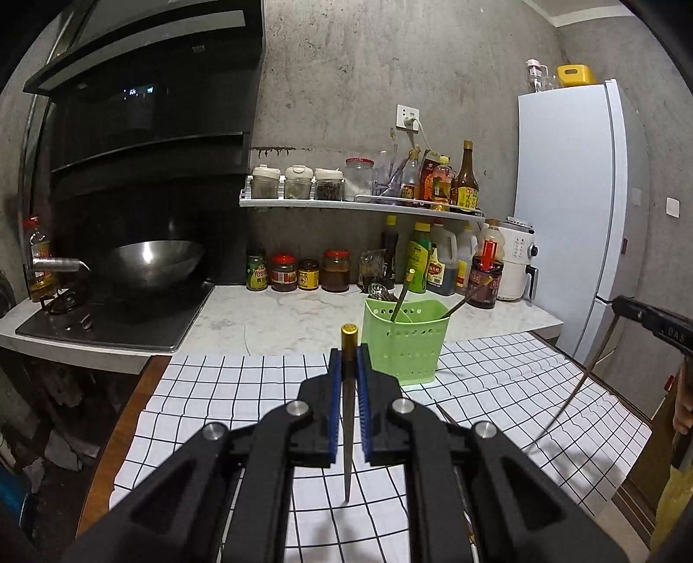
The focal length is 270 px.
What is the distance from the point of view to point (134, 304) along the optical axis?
53.4cm

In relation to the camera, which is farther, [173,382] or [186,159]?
[186,159]

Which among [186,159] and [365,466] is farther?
[186,159]

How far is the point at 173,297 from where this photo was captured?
24.38 inches

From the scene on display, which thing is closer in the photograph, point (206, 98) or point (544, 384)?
point (544, 384)

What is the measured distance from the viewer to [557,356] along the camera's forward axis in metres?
0.521

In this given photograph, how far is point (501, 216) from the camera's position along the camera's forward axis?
1004 mm

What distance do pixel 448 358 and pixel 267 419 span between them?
53.6cm

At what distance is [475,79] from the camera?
0.751 metres

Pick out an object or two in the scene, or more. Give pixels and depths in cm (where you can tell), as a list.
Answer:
- checkered cloth [225,389]: 39.1 cm
- chopstick [347,415]
- green utensil holder [405,346]: 42.1 cm
- tabletop [277,321]: 65.3 cm

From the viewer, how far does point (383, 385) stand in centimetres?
9.4

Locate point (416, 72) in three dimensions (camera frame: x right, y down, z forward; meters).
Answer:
(0.261, -0.815, 0.716)

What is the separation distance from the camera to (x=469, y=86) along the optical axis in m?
0.762

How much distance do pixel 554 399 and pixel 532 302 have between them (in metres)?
0.665

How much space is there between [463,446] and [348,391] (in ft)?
0.227

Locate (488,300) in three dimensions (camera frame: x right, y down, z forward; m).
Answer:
(0.480, 0.029, 0.806)

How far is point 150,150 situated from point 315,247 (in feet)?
2.204

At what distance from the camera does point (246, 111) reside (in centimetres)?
62.6
